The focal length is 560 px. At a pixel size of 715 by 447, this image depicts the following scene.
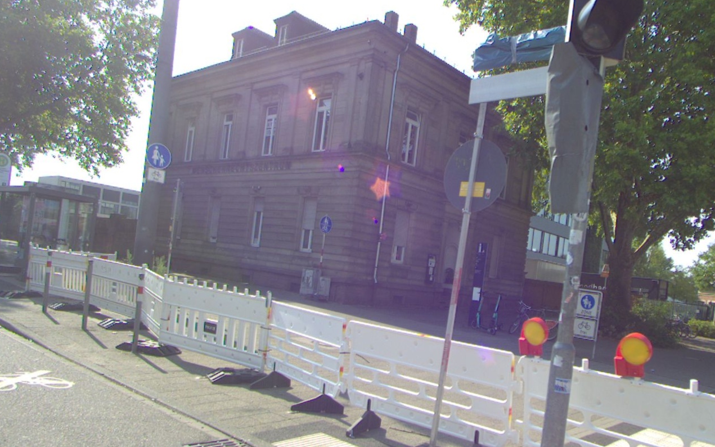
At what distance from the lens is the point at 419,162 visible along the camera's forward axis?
23.0 m

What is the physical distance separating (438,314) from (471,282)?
5.62 m

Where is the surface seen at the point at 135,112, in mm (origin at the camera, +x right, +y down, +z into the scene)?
(-13855, -6605, 37345)

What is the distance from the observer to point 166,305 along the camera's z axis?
8.38 metres

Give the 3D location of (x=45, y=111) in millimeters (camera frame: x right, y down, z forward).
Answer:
(-15792, -5368, 30697)

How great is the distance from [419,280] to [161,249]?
15.1 m

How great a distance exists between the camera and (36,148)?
122 ft

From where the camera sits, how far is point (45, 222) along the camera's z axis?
18.6 metres

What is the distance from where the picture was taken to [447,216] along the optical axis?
23.9 metres

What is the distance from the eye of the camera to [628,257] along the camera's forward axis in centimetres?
2345

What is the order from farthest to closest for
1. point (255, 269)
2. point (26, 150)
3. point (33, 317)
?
point (26, 150), point (255, 269), point (33, 317)

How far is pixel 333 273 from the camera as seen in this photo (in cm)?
2072

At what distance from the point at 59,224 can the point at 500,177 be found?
1671cm

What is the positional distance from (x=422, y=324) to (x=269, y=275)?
905 centimetres

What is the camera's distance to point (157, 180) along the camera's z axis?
14.2m

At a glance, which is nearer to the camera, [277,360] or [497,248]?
[277,360]

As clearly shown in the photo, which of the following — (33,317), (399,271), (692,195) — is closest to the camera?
(33,317)

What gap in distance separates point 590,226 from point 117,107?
3284 centimetres

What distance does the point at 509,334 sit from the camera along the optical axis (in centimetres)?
1696

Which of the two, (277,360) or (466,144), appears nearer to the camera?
(466,144)

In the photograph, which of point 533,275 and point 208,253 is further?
point 533,275

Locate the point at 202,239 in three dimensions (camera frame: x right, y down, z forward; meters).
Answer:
(-7.41, 0.77, 27.67)

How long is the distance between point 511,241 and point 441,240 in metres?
5.96
